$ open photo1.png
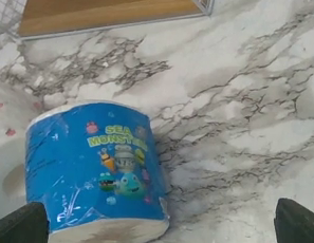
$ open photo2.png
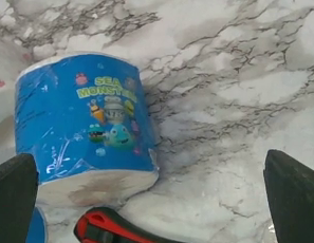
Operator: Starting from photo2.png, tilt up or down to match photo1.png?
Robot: up
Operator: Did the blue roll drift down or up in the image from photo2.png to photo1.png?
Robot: down
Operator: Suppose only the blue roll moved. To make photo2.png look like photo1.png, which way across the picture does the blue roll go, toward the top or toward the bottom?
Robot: toward the bottom
